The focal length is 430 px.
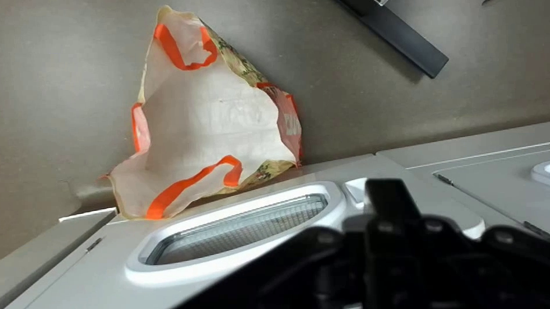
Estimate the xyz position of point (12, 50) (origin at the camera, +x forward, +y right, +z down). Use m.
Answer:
(1.235, -0.718, -0.285)

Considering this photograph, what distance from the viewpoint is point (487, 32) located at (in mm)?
1224

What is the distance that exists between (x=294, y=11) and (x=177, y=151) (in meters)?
0.516

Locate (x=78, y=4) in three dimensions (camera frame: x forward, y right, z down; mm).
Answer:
(1214, -534, -410)

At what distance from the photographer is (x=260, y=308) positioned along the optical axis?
0.094 metres

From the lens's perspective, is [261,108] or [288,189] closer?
[288,189]

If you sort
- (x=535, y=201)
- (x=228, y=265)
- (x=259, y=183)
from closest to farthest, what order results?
(x=228, y=265), (x=535, y=201), (x=259, y=183)

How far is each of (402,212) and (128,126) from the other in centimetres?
122.4

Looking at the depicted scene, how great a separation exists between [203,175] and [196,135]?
0.827ft

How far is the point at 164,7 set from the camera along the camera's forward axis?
858 mm

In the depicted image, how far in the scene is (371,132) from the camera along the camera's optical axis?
1281mm

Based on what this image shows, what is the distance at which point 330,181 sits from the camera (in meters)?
0.750

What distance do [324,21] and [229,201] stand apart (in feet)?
2.112

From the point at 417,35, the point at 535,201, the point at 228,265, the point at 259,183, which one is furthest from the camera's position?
the point at 417,35

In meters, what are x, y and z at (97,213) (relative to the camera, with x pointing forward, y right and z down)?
(1.133, -0.455, 0.153)

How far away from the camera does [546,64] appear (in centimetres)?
124.6

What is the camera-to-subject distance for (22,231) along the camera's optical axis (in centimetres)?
132.1

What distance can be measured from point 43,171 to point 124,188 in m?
0.526

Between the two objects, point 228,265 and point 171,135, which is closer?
point 228,265

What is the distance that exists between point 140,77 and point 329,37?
55.1 cm

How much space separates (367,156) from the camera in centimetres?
118.6

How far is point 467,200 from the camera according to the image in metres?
0.714

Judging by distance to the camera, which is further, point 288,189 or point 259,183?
point 259,183
